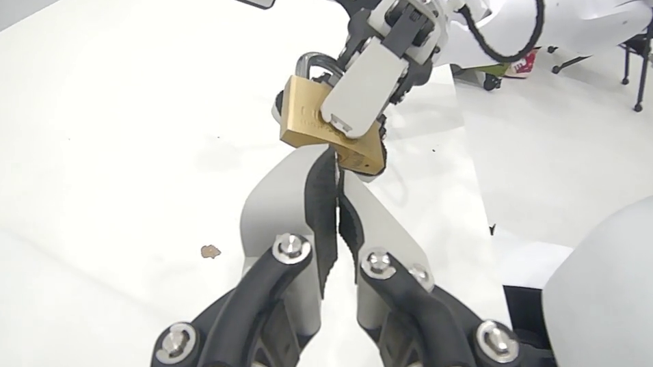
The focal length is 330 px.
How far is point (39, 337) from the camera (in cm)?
17.9
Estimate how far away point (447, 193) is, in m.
0.345
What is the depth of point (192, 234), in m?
0.249
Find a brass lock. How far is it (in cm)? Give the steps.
Location: (303, 127)
Endpoints: (285, 88), (374, 174)
Size in pixels = √((374 - 285)² + (174 - 88)²) = 124 px
Physical size ≈ 5.1 cm
Depth = focal length × physical size / size in pixels = 330 × 5.1 / 124 = 13.6 cm
